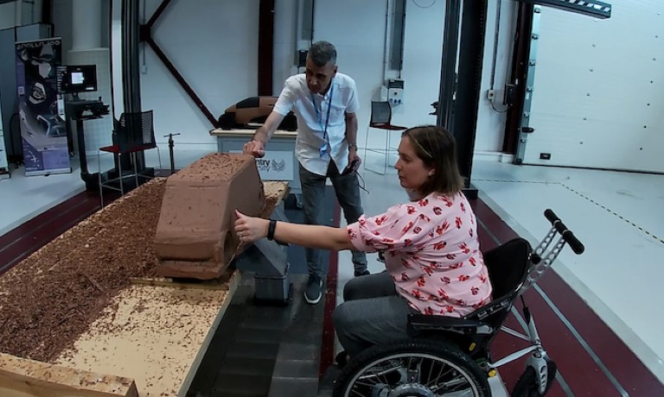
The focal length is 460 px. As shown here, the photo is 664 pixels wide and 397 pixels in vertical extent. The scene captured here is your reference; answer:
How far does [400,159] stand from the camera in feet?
5.08

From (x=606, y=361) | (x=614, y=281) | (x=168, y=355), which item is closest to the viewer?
(x=168, y=355)

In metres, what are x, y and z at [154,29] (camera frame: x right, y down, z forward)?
(-2.58, -2.46, 6.71)

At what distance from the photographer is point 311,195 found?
2.55 metres

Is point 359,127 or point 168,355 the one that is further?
point 359,127

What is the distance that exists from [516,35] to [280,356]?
5.86 metres

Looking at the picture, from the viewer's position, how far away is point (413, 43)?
21.6 ft

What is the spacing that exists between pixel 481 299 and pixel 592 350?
121cm

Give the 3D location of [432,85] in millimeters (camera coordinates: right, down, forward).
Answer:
(1472, -1649, 6754)

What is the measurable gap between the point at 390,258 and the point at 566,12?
5886mm

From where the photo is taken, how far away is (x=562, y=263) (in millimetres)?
3299

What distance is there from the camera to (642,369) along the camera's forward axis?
7.17 feet

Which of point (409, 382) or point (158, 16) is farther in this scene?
point (158, 16)

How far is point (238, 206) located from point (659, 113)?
646 centimetres

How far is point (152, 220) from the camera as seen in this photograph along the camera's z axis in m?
2.23

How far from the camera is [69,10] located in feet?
21.1

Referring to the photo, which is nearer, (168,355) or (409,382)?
(168,355)

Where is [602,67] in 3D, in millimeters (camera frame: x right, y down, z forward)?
(3566, -1729, 6098)

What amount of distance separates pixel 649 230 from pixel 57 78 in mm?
5970

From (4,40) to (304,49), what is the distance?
12.3ft

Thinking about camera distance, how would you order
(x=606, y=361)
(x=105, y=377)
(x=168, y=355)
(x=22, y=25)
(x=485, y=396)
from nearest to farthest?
(x=105, y=377), (x=168, y=355), (x=485, y=396), (x=606, y=361), (x=22, y=25)

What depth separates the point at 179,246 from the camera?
5.16 ft

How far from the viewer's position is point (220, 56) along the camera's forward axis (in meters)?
6.77
